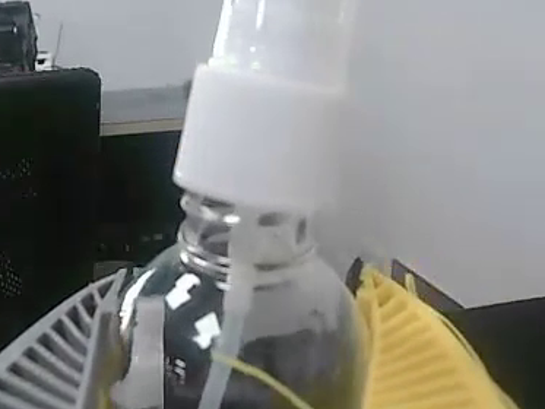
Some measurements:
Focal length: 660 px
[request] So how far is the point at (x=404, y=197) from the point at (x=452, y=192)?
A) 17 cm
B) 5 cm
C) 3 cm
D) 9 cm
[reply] A) 17 cm
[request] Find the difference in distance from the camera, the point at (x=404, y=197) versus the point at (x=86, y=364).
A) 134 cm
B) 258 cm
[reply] A) 134 cm
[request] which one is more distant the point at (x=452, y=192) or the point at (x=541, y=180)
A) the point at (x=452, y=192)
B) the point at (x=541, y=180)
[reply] A) the point at (x=452, y=192)
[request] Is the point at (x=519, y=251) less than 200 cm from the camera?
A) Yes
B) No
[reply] A) Yes
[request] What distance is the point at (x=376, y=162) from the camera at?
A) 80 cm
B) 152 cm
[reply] B) 152 cm
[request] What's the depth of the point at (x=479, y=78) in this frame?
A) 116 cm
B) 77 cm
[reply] A) 116 cm
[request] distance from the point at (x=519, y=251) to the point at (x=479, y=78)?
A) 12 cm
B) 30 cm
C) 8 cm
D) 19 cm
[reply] B) 30 cm
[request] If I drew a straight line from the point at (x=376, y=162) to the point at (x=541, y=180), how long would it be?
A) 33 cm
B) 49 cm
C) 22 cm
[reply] B) 49 cm
